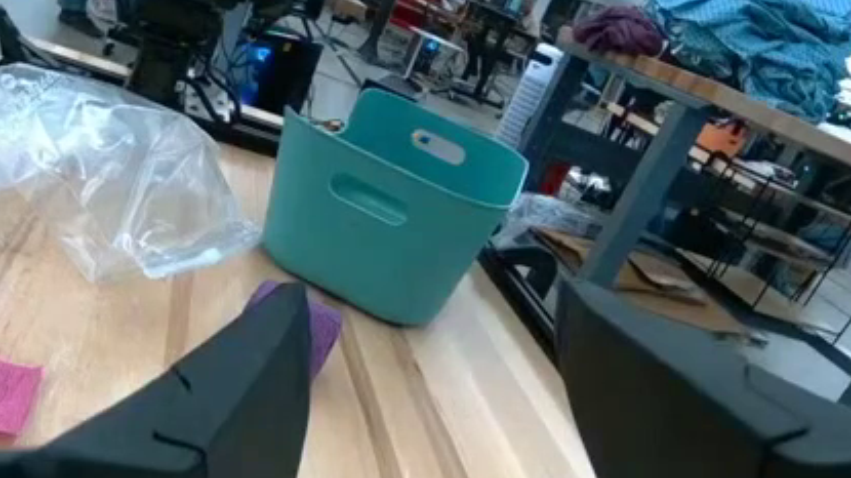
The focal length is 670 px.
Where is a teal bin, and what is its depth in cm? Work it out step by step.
Location: (394, 187)
Edges: (278, 156), (478, 247)
Size in pixels = sqrt((478 - 278)^2 + (247 - 156)^2) = 220 px
Real size: about 16.6 cm
Depth = focal length * real size / size in pixels = 670 * 16.6 / 220 = 50.6 cm
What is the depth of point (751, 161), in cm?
252.5
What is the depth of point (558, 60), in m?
2.124
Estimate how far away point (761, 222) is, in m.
2.493
